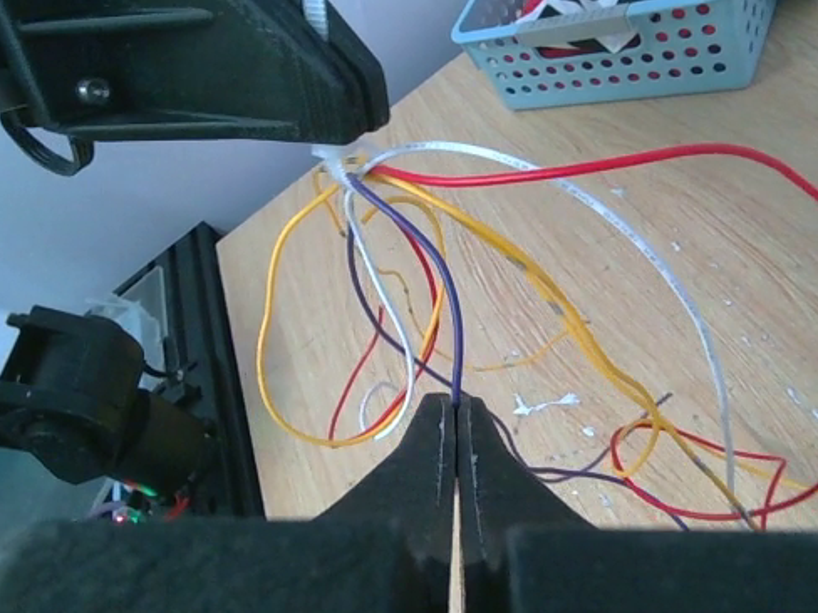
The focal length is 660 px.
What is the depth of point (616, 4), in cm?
43.8
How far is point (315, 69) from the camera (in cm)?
12.4
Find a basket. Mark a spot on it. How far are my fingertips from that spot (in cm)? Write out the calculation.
Where the fingertips would meet: at (451, 412), depth ≈ 14.9 cm
Basket: at (701, 36), depth ≈ 40.3 cm
Forward = object depth − fingertip depth = 40.3 − 14.9 = 25.4 cm
Right of the fingertips ≈ 14.5 cm
Down from the fingertips ≈ -20.1 cm
Distance = √(forward² + right² + down²) = √(25.4² + 14.5² + (-20.1)²) = 35.5 cm
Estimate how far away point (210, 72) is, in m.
0.136
